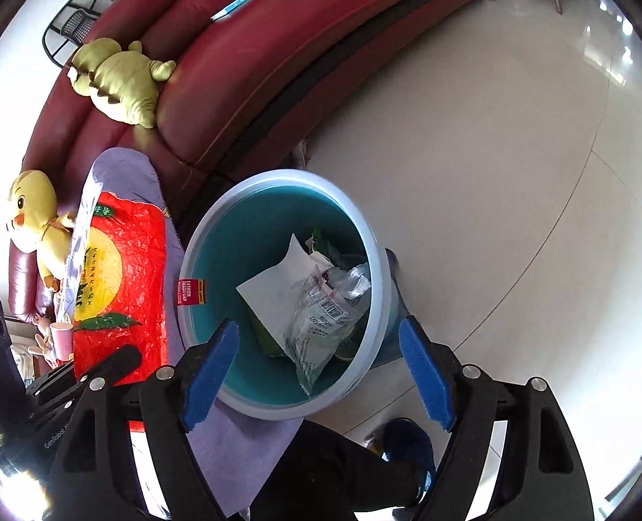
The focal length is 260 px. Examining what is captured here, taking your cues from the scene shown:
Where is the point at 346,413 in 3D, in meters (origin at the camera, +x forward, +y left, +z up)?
(0.571, -0.066, -0.390)

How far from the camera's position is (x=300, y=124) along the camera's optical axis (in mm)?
589

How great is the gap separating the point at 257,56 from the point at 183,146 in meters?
0.244

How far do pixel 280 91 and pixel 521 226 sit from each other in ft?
2.084

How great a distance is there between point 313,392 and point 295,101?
58.4 cm

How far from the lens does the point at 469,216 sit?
53.1cm

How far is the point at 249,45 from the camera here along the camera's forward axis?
15.45 inches

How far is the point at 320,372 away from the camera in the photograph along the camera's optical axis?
215 millimetres

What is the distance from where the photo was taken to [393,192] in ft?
2.051

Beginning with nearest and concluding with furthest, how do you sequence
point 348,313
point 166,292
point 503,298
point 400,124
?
point 348,313, point 166,292, point 503,298, point 400,124

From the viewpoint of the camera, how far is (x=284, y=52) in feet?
1.308

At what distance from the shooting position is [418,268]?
56.9 centimetres

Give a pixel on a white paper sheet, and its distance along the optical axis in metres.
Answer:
(277, 286), 0.312 metres

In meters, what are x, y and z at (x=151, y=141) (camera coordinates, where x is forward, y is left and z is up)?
(0.476, 0.410, 0.286)

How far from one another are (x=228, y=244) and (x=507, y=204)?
23.72 inches

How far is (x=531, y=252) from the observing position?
1.473ft

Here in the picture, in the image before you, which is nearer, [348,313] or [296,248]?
[348,313]

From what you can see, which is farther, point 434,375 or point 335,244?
point 335,244
